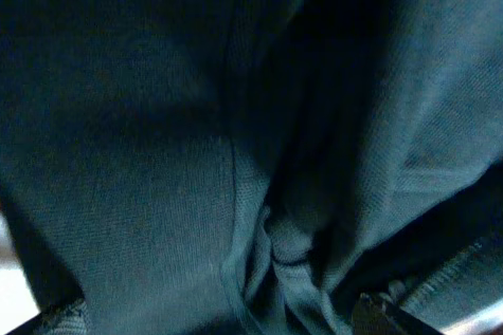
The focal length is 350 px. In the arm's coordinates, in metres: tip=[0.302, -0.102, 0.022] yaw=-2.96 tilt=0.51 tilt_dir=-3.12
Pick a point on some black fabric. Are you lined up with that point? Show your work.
Black fabric: at (222, 137)
Going straight down, the gripper lands at: (190, 269)
Gap right in the picture ≈ 0.012 m
Gap up in the picture ≈ 0.042 m
Picture right, in the arm's axes = (cos(yaw), sin(yaw)) = (cos(-2.96), sin(-2.96)) = (-0.984, -0.181)
Picture up, in the arm's axes = (-sin(yaw), cos(yaw)) = (0.181, -0.984)
Move = gap right × picture right + gap up × picture up = 0.012 × (-0.984, -0.181) + 0.042 × (0.181, -0.984) = (-0.004, -0.044) m
Goal = tip + move = (0.302, -0.102) + (-0.004, -0.044) = (0.298, -0.146) m
Distance to move = √((-0.004)² + (-0.044)²) = 0.044 m
Lined up (within 0.02 m)? 0.044 ≥ 0.02, so no
